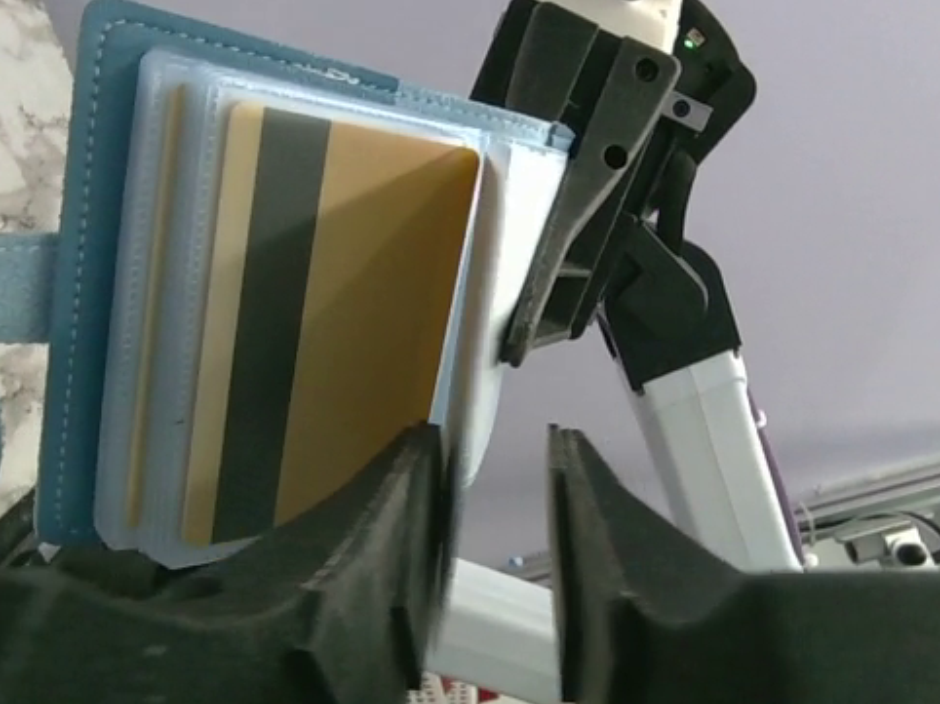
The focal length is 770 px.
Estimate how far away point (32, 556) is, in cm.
40.4
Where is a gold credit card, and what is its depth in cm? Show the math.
Position in the image: (340, 233)
Edges: (206, 320), (442, 350)
Apparent size = √((442 − 206)² + (350 − 320)²) = 238 px
Physical size ≈ 4.6 cm
Distance = focal length × physical size ÷ apparent size = 770 × 4.6 ÷ 238 = 14.9 cm
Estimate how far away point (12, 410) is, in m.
0.415
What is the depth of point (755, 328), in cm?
71.3
